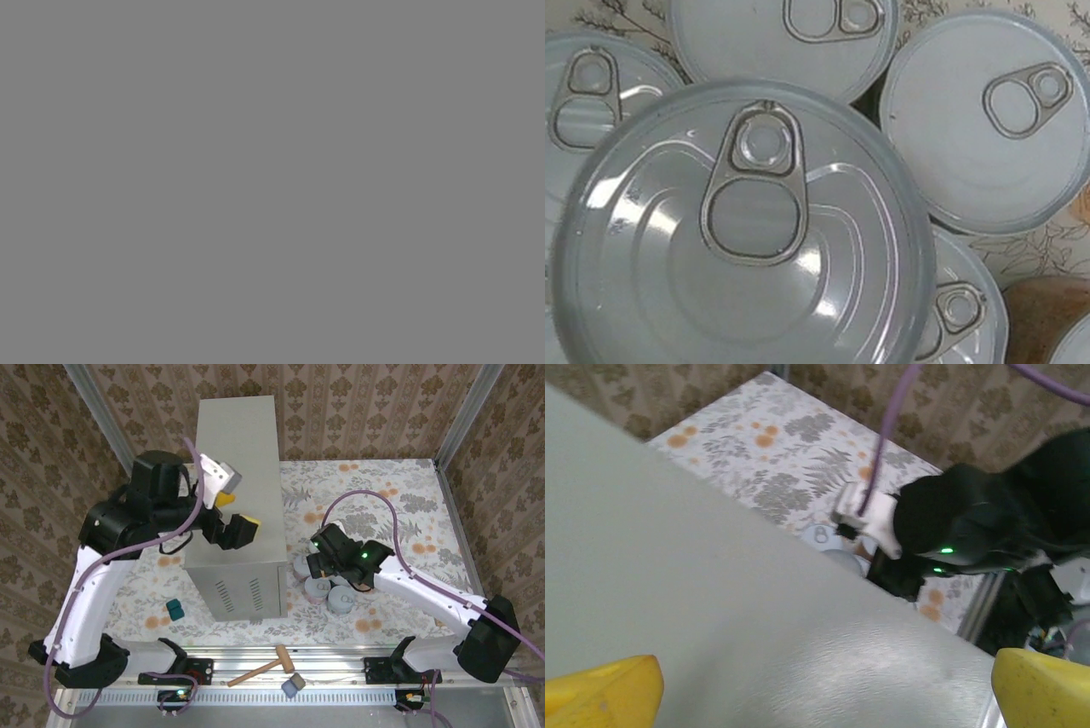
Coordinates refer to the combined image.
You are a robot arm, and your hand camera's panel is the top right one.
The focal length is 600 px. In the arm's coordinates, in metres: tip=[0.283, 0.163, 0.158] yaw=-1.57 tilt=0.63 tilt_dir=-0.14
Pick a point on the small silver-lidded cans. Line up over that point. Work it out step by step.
Small silver-lidded cans: at (733, 264)
Where the gripper would land: (803, 332)
Offset right in the image: about -0.014 m
Offset up in the image: about 0.013 m
Image right, in the arm's axes = (cos(yaw), sin(yaw)) = (cos(-1.57), sin(-1.57)) = (0.001, -1.000)
Image up, in the arm's axes = (-sin(yaw), cos(yaw)) = (1.000, 0.001)
Move = offset right * image right + offset up * image up = -0.014 * (0.001, -1.000) + 0.013 * (1.000, 0.001) = (0.013, 0.014) m
Goal = tip + move = (0.283, 0.163) + (0.013, 0.014) = (0.296, 0.177) m
Distance to move = sqrt(0.013^2 + 0.014^2) = 0.019 m
Lined up before moving (within 0.02 m)? 0.019 < 0.02, so yes
